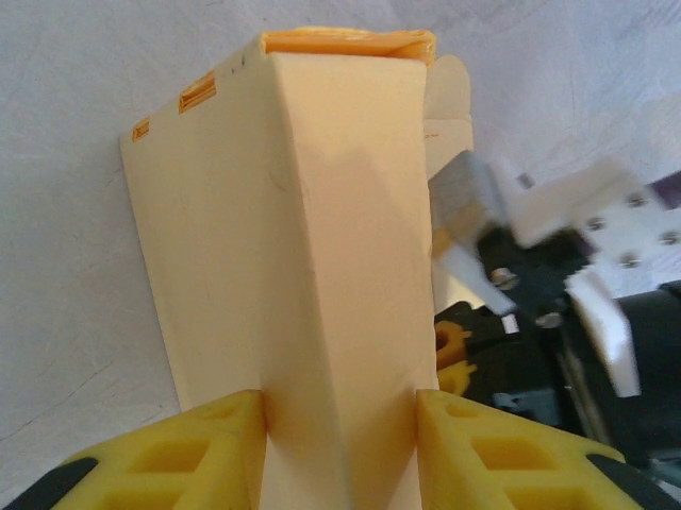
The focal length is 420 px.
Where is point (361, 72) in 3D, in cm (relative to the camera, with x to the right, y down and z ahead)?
(0.5, -3.2, 7.2)

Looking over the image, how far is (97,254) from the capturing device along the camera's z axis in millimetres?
138

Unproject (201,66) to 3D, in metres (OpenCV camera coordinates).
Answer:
(-0.049, -0.070, 0.153)

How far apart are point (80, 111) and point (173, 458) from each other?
0.375 feet

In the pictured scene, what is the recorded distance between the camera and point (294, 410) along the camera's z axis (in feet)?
0.270

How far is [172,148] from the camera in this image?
101 millimetres

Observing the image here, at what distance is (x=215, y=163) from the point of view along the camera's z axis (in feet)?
0.277

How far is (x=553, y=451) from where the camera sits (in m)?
0.064

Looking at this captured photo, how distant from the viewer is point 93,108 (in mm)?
134

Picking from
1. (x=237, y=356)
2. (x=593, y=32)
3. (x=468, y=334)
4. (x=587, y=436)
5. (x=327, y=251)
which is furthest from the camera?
(x=593, y=32)

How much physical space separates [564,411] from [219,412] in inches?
4.59

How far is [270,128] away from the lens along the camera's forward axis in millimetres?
66

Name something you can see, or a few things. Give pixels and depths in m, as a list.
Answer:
- box (319, 234): 0.069 m

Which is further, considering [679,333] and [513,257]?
[679,333]

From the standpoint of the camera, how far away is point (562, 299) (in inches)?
4.71

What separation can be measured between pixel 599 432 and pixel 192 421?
0.383ft

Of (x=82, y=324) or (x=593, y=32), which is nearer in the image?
(x=82, y=324)

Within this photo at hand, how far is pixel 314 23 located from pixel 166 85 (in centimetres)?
7.2
